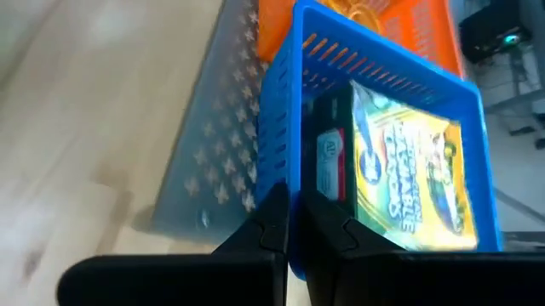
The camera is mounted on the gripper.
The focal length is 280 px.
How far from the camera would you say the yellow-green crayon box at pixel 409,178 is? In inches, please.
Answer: Around 5.4 in.
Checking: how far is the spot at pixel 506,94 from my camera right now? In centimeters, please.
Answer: Around 246.8 cm.
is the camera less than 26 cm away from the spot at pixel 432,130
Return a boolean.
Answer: True
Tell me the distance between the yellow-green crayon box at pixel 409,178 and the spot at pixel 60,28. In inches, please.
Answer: Around 11.8 in.
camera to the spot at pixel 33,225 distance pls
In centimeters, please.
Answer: Around 20.4 cm.
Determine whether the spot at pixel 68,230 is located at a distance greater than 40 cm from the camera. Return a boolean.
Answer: False
